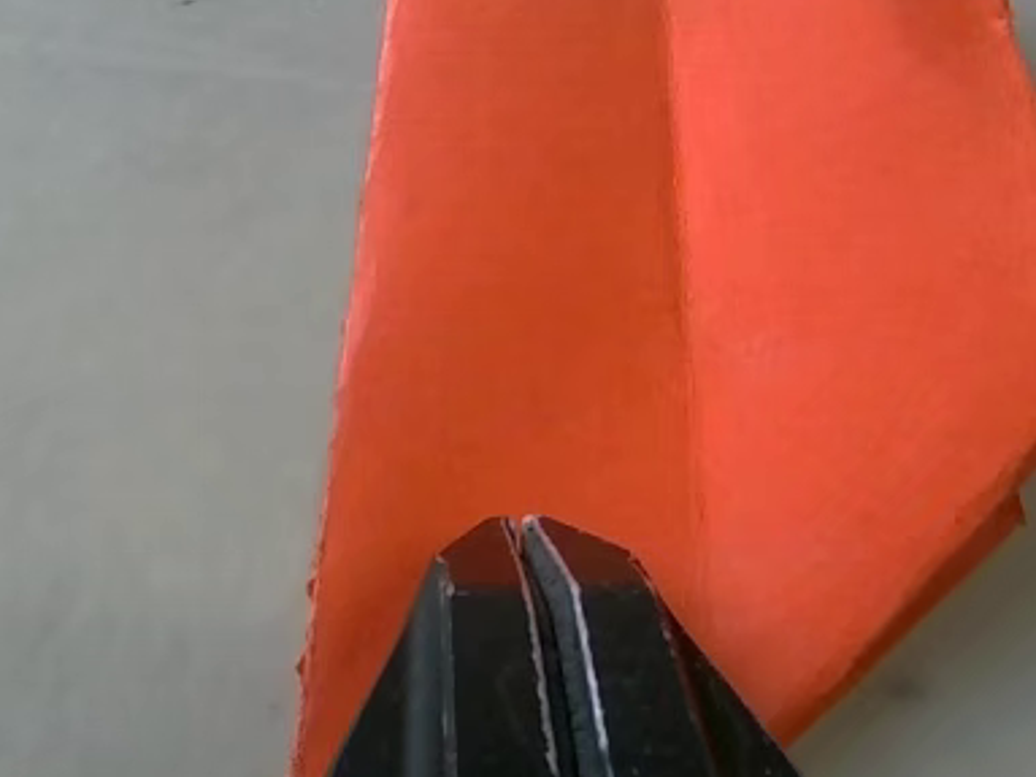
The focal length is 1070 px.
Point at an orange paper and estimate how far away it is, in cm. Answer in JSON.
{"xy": [715, 291], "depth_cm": 11.6}
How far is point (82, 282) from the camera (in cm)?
12.3
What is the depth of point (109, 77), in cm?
14.0
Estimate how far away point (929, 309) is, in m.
0.103
